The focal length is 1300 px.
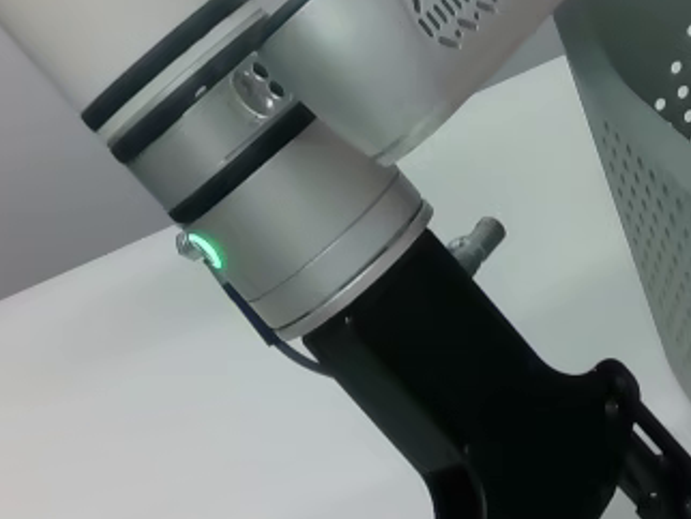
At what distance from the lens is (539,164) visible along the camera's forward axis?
644 millimetres

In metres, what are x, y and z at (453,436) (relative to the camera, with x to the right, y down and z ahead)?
(0.027, 0.044, 0.327)

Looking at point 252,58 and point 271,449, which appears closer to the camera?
point 252,58

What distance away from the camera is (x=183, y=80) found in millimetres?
312

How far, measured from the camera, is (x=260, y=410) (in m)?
0.56

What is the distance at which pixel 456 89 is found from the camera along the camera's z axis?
0.971 feet

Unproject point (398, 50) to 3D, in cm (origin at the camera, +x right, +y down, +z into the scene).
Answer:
(1.2, -4.7, 28.7)

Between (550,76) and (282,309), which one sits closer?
(282,309)

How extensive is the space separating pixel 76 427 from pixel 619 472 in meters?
0.32

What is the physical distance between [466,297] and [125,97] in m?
0.10

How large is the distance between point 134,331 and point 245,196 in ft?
1.17

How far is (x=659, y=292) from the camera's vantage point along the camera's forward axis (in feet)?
1.38

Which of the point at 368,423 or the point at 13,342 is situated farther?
the point at 13,342

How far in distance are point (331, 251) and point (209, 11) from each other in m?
0.07

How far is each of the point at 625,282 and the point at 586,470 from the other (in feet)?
0.69

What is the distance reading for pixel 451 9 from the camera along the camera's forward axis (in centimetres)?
29.5

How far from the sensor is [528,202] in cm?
61.9

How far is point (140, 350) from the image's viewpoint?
2.101ft

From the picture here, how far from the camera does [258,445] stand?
0.54m

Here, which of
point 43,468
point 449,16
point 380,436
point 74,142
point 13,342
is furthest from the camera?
point 74,142

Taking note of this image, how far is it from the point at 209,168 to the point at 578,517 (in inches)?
5.14

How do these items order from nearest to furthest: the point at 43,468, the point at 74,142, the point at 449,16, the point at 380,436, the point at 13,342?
the point at 449,16
the point at 380,436
the point at 43,468
the point at 13,342
the point at 74,142

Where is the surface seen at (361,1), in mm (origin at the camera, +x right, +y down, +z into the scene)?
(3, -57, 285)
